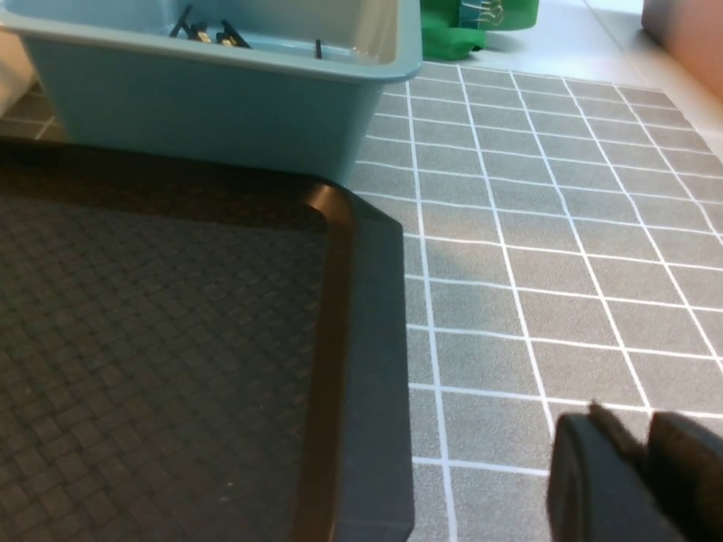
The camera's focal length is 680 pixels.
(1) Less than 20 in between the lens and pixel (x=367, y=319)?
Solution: Yes.
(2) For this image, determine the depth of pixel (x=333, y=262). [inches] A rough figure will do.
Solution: 14 in.
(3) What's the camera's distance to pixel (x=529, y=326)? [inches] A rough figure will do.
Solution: 14 in.
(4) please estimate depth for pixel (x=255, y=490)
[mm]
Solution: 256 mm.
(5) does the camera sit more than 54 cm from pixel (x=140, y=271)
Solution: No.
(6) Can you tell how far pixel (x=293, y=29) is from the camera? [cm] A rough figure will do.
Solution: 64 cm.
